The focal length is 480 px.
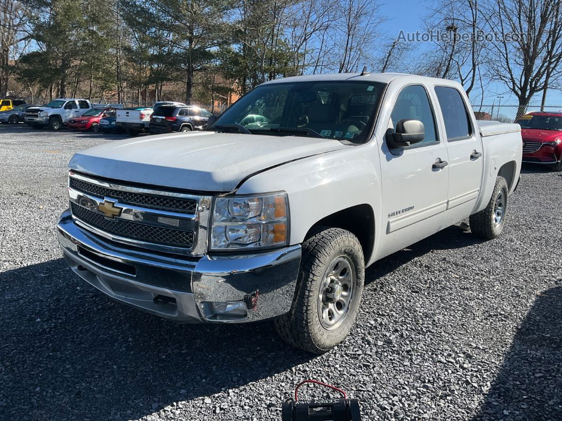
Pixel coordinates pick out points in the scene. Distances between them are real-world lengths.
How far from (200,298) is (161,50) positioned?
34942 mm

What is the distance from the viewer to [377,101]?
3787mm

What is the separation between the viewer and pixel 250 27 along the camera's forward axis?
26703 mm

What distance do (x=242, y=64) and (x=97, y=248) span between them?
30472mm

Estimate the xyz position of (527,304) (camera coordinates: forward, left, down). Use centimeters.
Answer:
(418, -215, 82)

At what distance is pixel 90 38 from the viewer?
40688 mm

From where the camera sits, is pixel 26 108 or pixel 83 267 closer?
pixel 83 267

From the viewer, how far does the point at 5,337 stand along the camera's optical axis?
133 inches

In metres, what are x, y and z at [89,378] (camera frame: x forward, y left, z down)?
(2.93, 1.17, 1.02)

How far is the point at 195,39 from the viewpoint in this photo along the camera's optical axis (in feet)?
108

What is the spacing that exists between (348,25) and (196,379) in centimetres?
2661

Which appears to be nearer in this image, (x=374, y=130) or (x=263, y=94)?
(x=374, y=130)

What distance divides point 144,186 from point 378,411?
186cm

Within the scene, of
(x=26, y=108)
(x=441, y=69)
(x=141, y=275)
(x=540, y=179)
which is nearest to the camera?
(x=141, y=275)

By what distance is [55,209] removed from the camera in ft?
24.0

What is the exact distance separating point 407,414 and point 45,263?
3.80 metres

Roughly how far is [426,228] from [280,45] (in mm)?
26647

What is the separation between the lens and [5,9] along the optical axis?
45781 millimetres

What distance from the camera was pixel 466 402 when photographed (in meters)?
2.79

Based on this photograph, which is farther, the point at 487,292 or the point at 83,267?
the point at 487,292

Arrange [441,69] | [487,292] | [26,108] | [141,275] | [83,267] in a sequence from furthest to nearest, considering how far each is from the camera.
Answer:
[26,108] → [441,69] → [487,292] → [83,267] → [141,275]

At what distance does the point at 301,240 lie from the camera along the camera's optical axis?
282 centimetres

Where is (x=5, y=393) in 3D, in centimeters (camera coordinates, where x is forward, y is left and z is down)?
(276, 159, 105)
